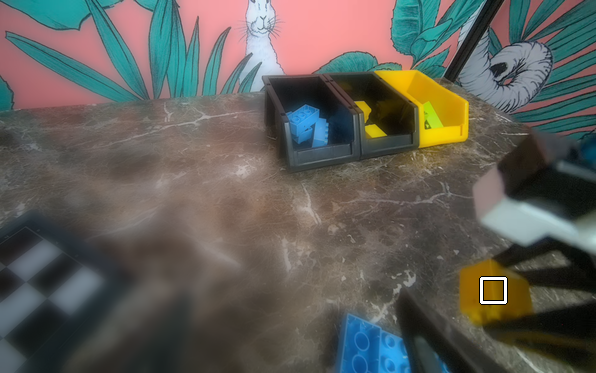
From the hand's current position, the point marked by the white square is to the right.
